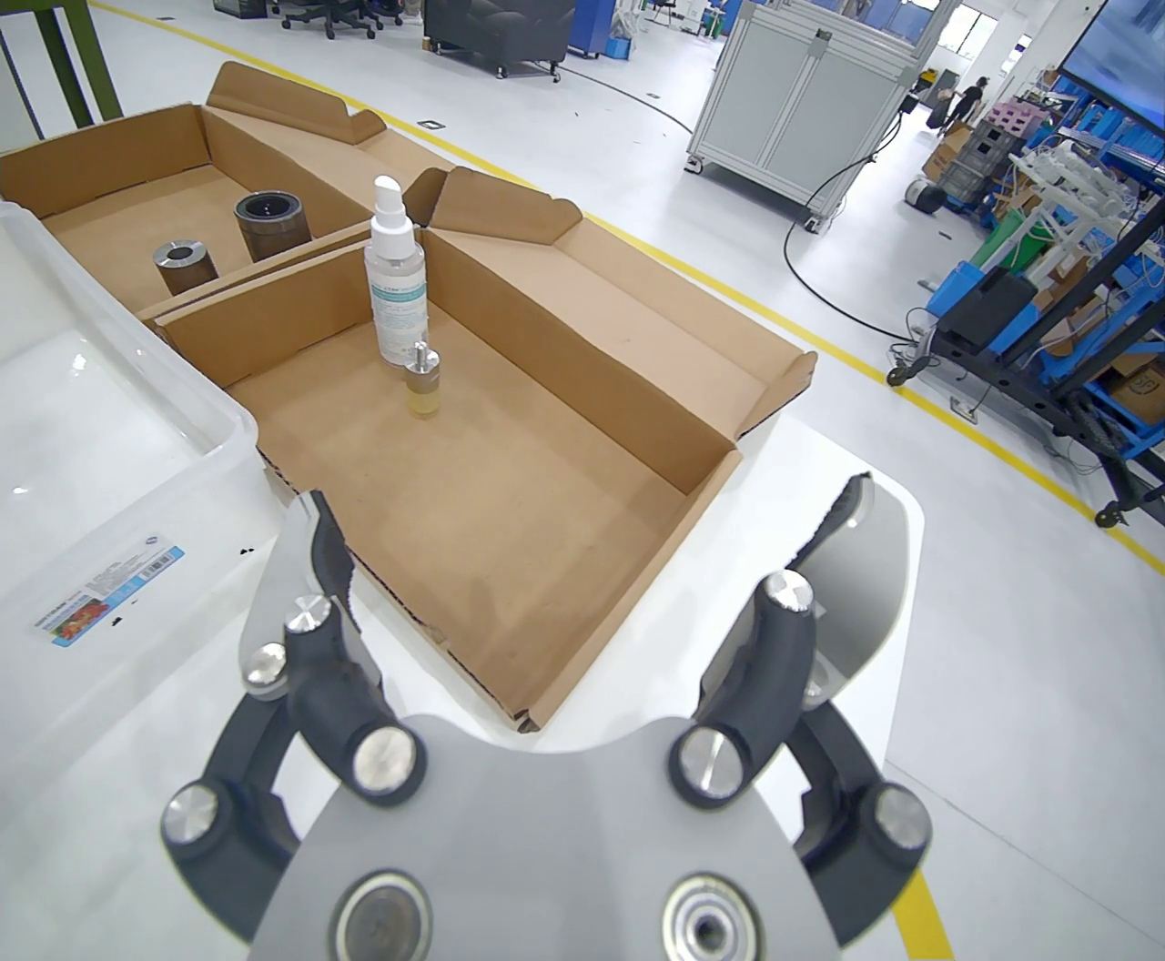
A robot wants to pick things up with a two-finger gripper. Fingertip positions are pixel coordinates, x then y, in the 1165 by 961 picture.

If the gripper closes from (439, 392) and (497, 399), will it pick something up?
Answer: No

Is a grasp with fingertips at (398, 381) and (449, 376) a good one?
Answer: Yes

